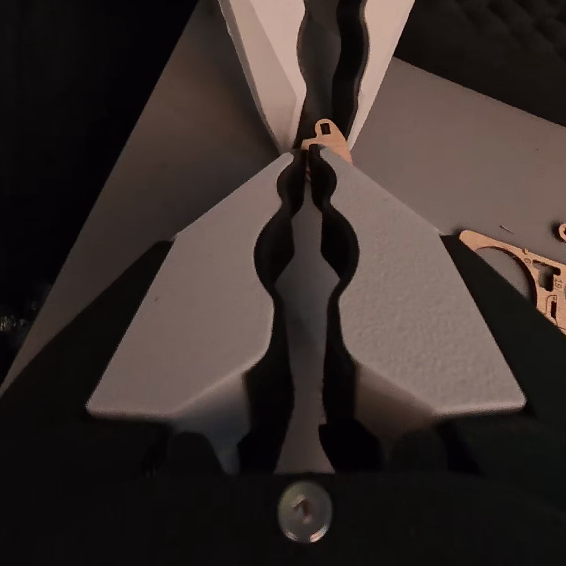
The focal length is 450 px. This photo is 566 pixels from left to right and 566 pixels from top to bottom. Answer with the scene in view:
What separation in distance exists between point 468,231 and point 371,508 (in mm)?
133

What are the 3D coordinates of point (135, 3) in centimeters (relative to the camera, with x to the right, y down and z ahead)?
(-10.3, -19.7, 29.2)

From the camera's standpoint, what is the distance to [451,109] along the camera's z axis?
178 mm

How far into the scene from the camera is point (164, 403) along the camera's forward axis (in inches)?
2.80

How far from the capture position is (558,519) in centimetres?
5.4

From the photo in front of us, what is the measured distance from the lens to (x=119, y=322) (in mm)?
83

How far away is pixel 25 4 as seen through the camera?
0.924ft

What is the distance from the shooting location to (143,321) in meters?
0.083

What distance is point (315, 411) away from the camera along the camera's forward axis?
0.494 feet

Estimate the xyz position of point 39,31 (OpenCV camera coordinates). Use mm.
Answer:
(-159, -166, 280)

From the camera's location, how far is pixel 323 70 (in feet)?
0.562

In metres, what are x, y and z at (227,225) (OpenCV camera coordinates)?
(-0.012, -0.014, 0.101)

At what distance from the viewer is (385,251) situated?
9.2 centimetres
